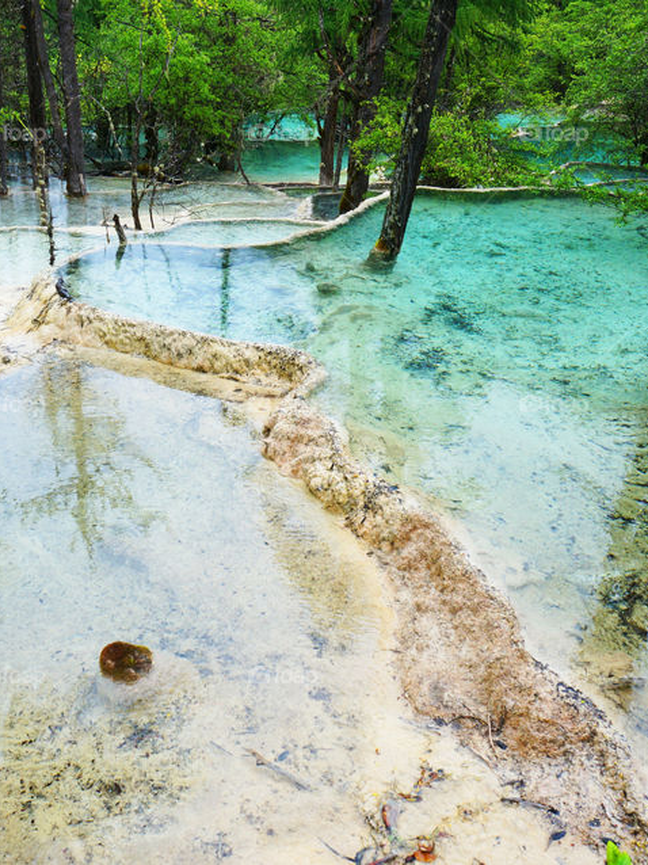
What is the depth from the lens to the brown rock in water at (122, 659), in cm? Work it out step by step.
Edges: (98, 661), (152, 661)
Physical span across the line of sight ≈ 36.0 cm
Span in pixels = 152 − 98 = 54 px
Focal length ≈ 710 px
Distance from the camera = focal length × physical span / span in pixels = 710 × 36.0 / 54 = 473.3 cm
